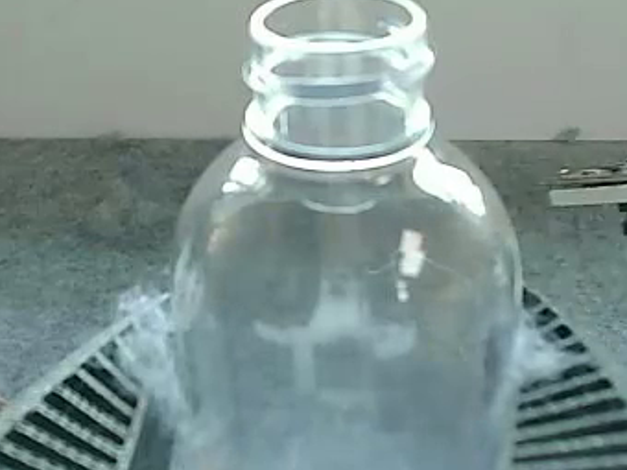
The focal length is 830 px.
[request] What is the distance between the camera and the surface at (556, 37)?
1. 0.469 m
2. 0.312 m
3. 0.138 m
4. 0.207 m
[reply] 1.
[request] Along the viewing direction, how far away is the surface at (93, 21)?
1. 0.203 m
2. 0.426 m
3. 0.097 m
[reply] 2.
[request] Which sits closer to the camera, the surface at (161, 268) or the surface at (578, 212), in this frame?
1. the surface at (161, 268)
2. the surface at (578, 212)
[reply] 1.
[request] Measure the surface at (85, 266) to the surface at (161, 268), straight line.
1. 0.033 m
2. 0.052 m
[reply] 1.
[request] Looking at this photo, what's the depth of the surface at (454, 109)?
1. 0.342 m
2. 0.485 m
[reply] 2.
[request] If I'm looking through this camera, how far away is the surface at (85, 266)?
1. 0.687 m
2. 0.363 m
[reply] 2.
